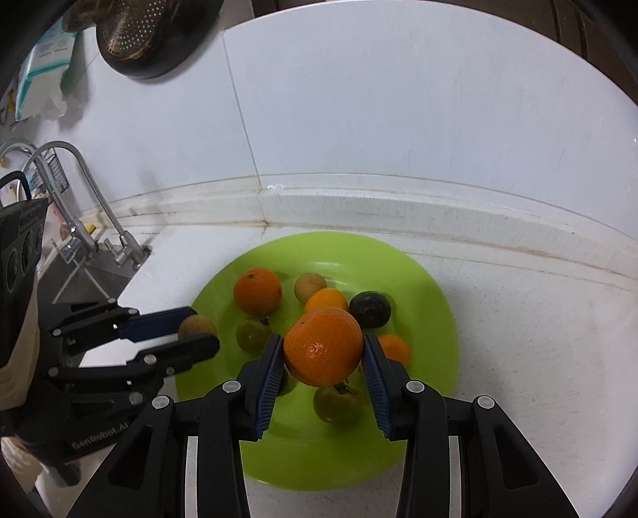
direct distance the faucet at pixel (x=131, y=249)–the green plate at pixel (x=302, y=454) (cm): 37.0
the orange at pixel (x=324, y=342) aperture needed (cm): 3.9
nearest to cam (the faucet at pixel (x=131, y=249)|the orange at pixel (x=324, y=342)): orange
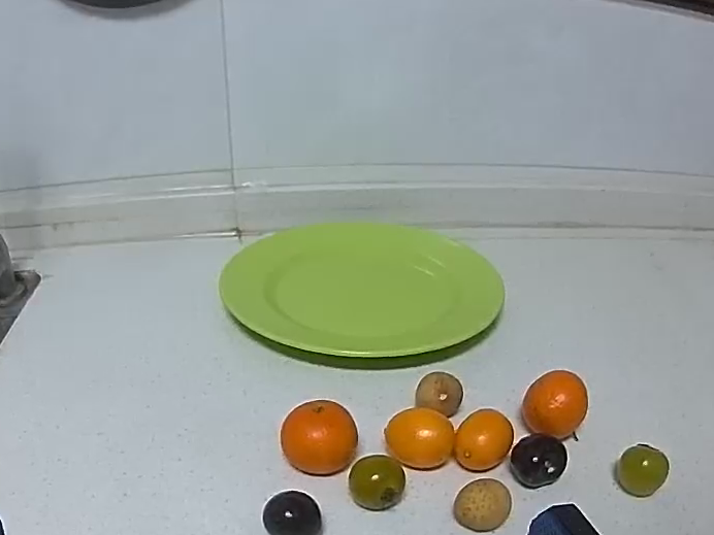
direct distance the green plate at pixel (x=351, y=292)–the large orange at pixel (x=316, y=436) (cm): 20.1
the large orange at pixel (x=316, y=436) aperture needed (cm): 4.0
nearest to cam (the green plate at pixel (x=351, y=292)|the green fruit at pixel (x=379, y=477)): green fruit
